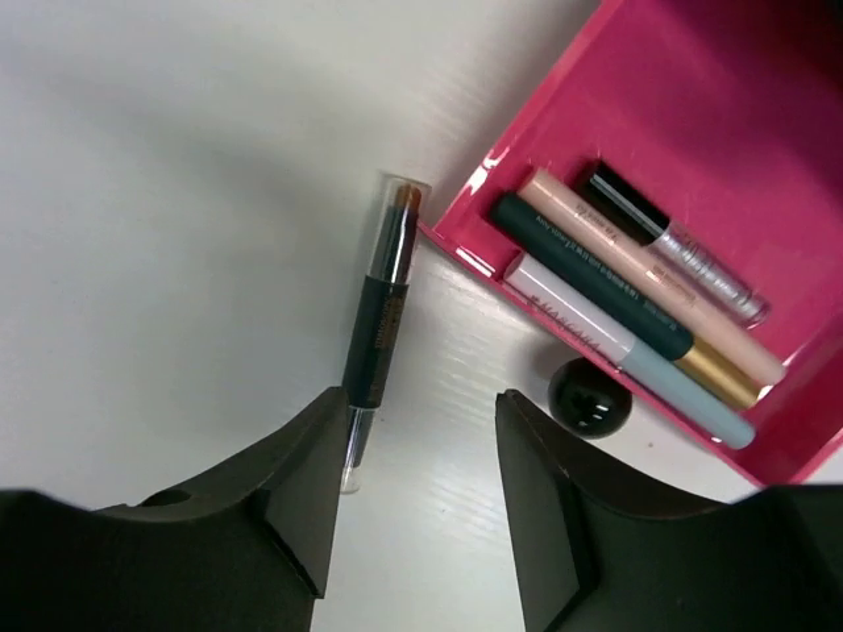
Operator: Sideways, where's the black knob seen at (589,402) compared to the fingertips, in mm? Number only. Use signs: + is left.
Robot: -59
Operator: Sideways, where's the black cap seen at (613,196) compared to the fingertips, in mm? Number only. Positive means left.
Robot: -67
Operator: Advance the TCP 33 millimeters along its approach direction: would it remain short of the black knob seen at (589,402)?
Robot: No.
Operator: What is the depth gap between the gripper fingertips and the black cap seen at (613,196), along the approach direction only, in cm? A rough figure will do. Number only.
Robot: 7
